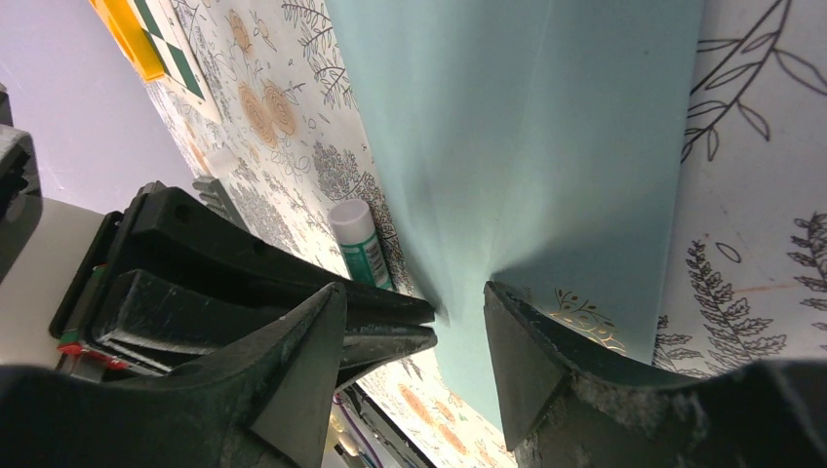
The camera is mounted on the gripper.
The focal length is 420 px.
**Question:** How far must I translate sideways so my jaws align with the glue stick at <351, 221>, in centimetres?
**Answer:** left by 2.8

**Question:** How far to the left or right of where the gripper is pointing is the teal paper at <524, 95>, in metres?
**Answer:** right by 0.025

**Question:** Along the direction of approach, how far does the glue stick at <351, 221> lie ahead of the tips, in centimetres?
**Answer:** 4.1

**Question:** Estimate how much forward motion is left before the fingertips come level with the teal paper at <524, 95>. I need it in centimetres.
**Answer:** 0.6

